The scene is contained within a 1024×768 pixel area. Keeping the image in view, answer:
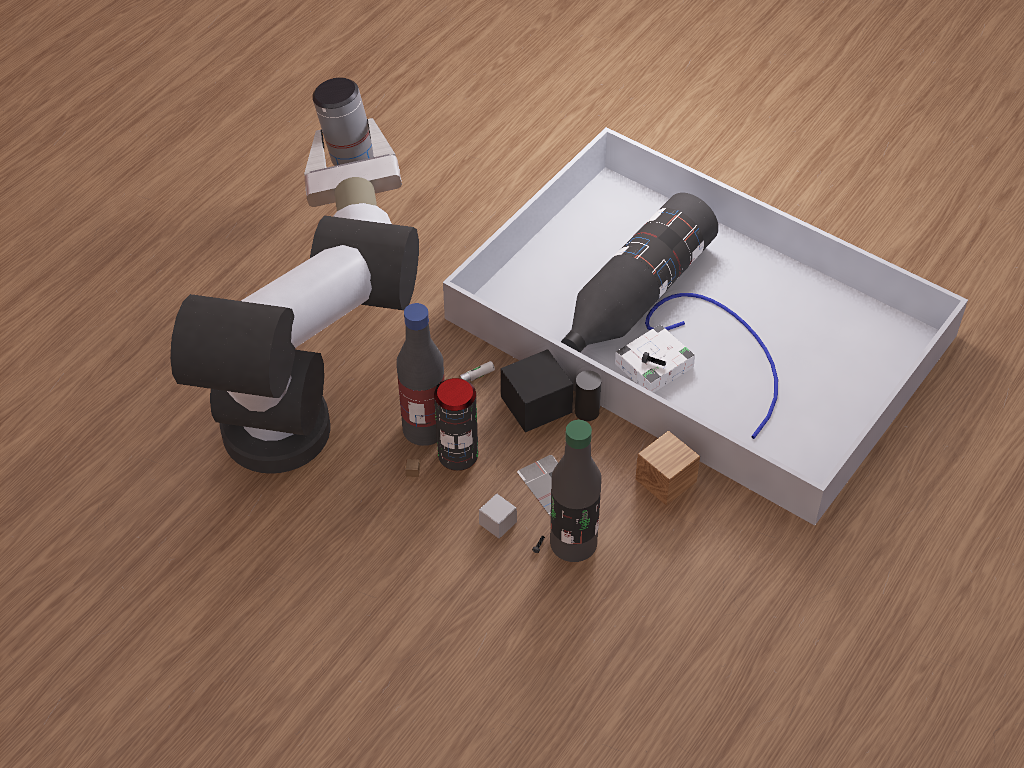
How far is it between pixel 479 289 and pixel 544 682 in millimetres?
641

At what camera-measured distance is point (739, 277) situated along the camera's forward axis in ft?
7.522

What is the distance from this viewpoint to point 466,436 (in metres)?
2.021

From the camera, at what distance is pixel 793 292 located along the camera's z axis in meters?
2.273

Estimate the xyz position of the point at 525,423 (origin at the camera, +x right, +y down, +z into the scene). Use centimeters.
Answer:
(1.8, 5.2, 210.0)

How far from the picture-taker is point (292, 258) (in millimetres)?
2326

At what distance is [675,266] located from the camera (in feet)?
7.294

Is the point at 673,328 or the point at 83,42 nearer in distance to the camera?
the point at 673,328

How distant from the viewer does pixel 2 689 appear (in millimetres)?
1874

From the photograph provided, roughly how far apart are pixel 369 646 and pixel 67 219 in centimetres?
88.7

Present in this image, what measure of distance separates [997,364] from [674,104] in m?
0.687

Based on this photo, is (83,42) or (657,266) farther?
(83,42)

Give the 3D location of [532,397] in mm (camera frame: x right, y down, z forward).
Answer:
(27, 18, 2075)

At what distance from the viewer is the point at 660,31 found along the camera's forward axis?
2661 millimetres

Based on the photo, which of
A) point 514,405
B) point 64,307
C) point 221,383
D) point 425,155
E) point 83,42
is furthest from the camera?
point 83,42

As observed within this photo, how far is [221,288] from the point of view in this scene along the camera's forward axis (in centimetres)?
228.8

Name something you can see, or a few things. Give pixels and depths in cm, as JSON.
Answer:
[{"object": "block", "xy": [667, 467], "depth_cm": 200.8}]

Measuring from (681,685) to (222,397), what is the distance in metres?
0.674
